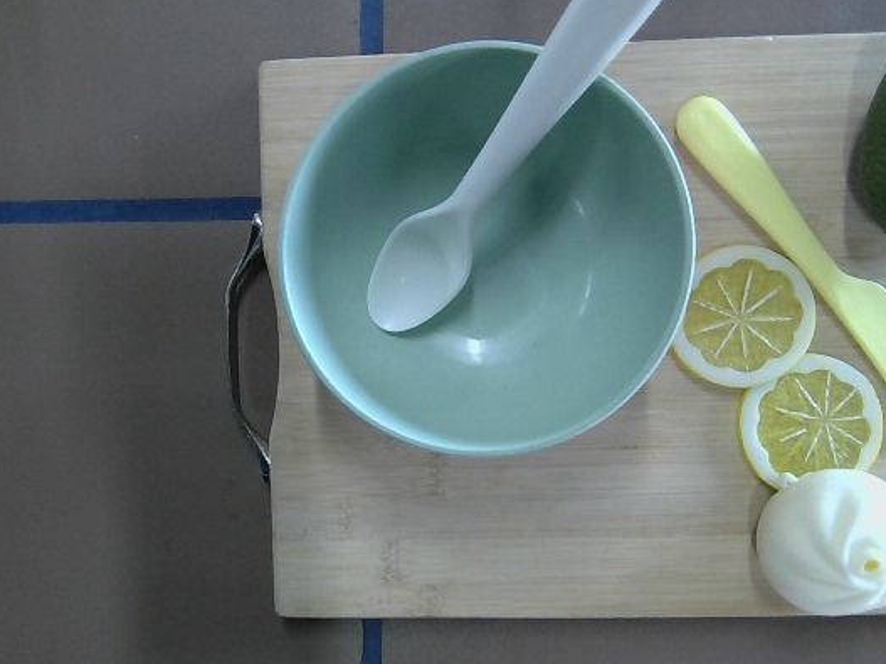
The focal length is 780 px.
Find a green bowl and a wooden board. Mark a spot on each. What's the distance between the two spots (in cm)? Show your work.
Green bowl: pixel (577, 315), depth ≈ 29.2 cm
Wooden board: pixel (444, 550), depth ≈ 33.3 cm
Difference in the image plane ≈ 10.8 cm
Depth difference = 33.3 - 29.2 = 4.1 cm
Straight-line distance = √(difference in the image plane² + depth difference²) = √(10.8² + 4.1²) = 11.6 cm
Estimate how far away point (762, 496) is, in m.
0.324
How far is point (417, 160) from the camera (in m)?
0.295
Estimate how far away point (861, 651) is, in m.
0.339
